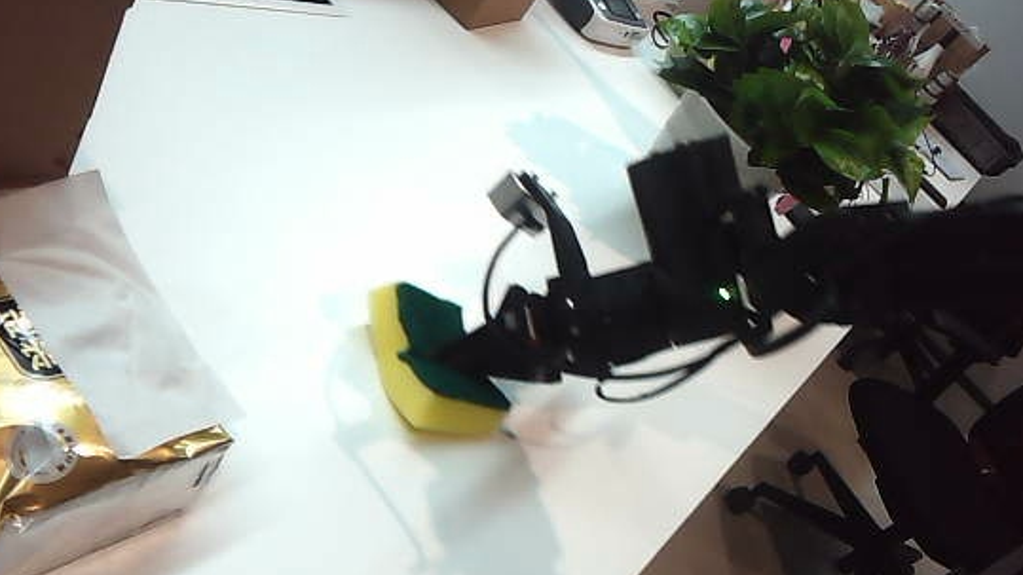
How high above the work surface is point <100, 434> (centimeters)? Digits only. 6
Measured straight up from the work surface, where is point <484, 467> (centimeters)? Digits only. 0
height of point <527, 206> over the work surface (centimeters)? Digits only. 12
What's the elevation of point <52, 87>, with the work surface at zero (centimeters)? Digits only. 12
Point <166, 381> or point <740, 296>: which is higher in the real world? point <740, 296>
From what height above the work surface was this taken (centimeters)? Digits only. 35
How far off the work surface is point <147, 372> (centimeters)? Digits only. 6
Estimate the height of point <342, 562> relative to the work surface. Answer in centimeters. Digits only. 0
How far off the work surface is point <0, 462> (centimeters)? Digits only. 6
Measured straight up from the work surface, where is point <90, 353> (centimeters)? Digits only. 6
